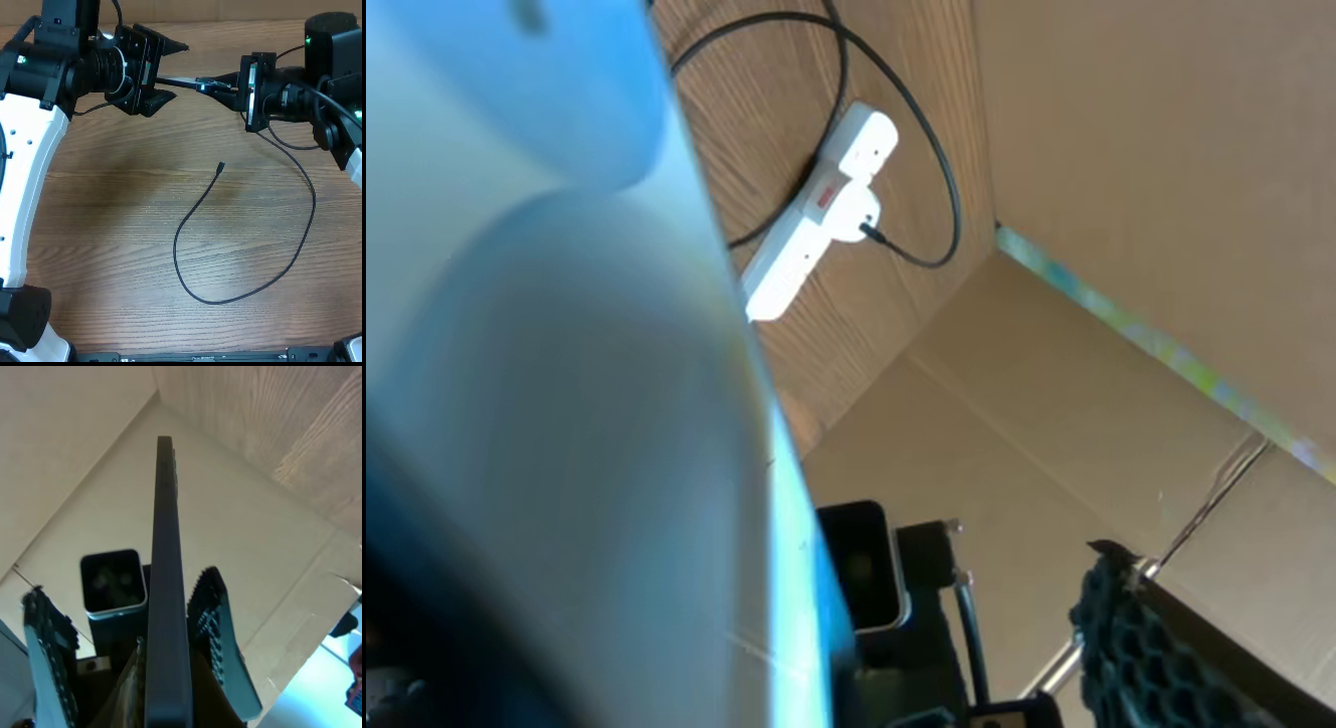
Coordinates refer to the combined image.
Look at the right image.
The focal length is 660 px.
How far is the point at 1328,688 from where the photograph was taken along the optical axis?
2.526ft

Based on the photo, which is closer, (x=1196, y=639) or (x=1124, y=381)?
(x=1196, y=639)

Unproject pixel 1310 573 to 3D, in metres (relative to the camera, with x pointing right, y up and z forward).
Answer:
(0.567, -0.258, 0.809)

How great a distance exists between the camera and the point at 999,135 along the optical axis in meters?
0.746

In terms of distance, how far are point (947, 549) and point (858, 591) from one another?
3.3cm

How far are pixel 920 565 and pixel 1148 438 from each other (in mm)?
777

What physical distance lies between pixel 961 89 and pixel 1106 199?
0.193m

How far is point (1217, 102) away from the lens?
48.2 cm

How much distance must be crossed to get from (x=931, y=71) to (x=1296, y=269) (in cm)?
36.2

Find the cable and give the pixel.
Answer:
(954,204)

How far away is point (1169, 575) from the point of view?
2.748ft

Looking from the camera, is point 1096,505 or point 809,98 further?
point 1096,505

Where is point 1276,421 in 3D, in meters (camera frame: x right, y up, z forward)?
(0.552, -0.075, 0.854)

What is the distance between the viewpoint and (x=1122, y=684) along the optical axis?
0.249ft

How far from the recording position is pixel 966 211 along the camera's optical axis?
0.845 meters

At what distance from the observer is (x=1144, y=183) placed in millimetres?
624

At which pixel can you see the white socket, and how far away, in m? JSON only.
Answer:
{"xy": [821, 192], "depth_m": 0.531}

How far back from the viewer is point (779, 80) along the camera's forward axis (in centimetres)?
46.7

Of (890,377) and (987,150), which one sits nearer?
(987,150)
